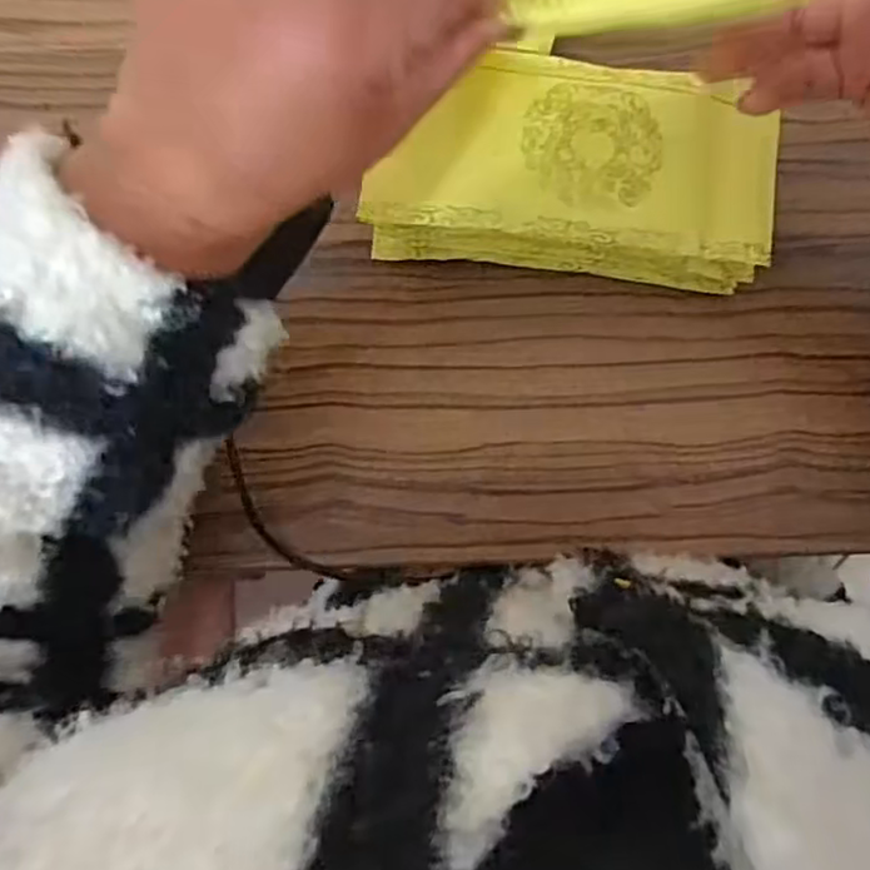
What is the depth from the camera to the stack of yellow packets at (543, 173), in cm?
36.3
